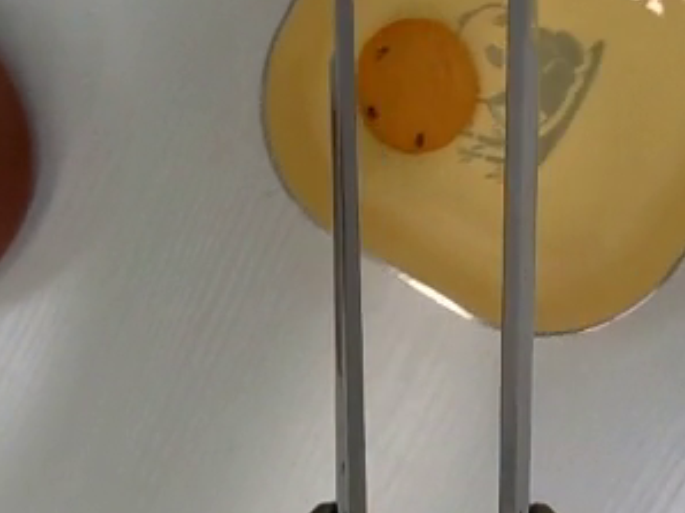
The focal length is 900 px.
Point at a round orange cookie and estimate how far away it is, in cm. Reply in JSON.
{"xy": [414, 83], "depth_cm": 29.6}
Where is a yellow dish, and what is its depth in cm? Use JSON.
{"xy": [663, 159], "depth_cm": 29.5}
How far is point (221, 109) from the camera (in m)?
0.313
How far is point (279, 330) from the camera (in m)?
0.322
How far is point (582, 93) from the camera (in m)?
0.302
